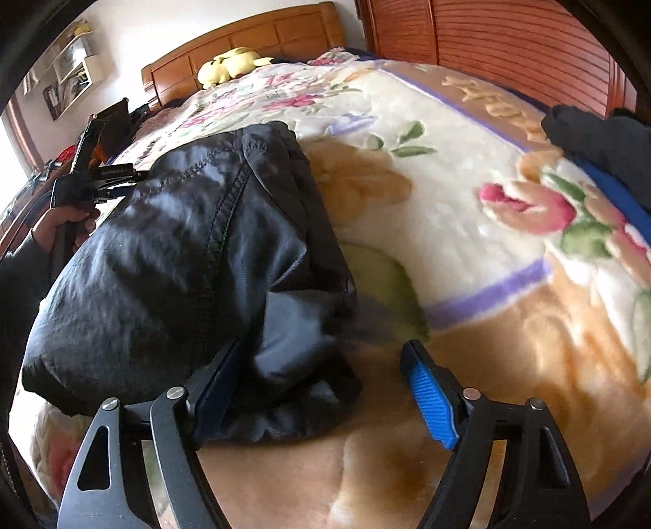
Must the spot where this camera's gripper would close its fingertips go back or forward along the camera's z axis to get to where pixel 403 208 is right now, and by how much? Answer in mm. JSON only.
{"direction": "forward", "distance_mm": 66}

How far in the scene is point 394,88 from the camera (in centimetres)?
34.3

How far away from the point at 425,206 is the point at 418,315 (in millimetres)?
97

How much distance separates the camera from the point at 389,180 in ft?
0.743

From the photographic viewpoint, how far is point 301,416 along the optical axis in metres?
0.107

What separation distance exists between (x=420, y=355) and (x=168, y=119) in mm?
1598

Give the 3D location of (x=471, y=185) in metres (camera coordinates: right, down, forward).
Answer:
(0.129, -0.078, 0.183)

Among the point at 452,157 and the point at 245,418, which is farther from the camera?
the point at 452,157

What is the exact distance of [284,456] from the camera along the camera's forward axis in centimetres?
10.6

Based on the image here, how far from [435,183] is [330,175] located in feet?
0.372

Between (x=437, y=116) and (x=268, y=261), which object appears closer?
(x=268, y=261)

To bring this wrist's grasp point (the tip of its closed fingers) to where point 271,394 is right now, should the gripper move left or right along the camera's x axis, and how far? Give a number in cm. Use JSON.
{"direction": "left", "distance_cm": 2.4}

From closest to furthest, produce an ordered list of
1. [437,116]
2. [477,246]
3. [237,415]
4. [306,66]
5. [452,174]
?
[237,415] → [477,246] → [452,174] → [437,116] → [306,66]

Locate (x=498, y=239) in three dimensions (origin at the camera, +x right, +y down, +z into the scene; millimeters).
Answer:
(120, -25, 142)

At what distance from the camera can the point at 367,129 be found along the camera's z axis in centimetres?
31.0

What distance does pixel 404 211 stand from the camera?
0.193 metres

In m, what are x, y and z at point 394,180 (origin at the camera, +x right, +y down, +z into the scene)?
(0.069, -0.091, 0.224)

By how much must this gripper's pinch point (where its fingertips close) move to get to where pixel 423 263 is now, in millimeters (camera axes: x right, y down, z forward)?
(65, -45, 27)

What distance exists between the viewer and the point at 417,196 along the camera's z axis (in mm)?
199

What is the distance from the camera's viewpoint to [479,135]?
0.729 feet

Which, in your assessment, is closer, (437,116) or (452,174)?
(452,174)

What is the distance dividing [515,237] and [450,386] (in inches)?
4.99

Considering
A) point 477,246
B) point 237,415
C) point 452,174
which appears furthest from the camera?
point 452,174

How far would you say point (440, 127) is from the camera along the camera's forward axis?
0.252 m

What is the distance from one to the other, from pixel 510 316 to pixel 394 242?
95 millimetres

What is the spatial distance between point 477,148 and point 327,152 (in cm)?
18.6

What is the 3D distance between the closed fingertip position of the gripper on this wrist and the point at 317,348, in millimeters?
30
